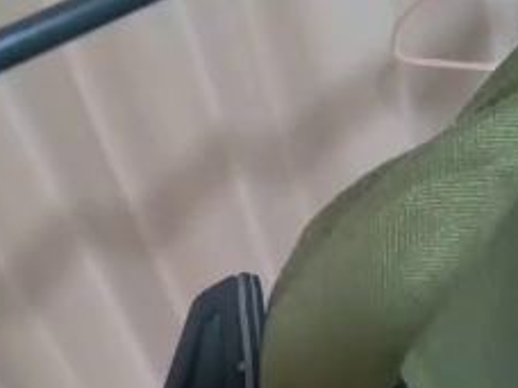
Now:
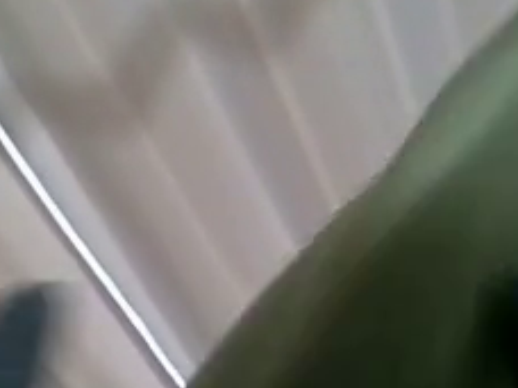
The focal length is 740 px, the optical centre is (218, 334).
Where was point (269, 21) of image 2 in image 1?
[156, 226]
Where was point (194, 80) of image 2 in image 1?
[88, 275]
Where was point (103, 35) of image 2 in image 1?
[6, 236]
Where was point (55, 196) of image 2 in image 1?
out of view
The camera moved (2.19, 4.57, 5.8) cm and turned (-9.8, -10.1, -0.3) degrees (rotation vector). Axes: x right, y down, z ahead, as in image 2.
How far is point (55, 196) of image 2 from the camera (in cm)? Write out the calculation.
In image 1: out of view, so can't triangulate
Estimated depth ≈ 68.8 cm
